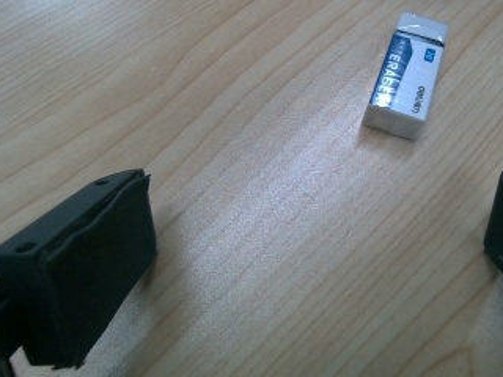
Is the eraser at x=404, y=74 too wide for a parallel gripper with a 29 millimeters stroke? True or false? False.
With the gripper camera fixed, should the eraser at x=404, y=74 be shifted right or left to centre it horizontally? Left.
